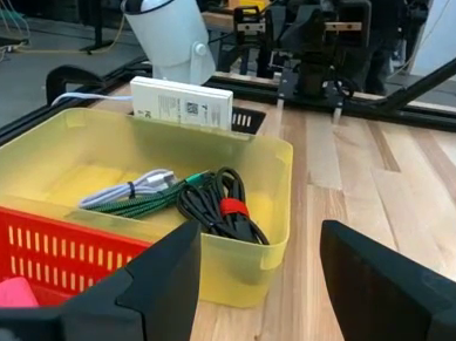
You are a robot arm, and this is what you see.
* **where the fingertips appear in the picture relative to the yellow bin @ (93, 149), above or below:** Below
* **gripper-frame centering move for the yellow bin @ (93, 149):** 173 mm left, then 70 mm down
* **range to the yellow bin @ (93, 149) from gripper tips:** 379 mm
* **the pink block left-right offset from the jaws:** 145 mm left
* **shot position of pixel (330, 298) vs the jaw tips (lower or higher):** Lower
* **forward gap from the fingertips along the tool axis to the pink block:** 91 mm
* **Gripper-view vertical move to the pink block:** Down
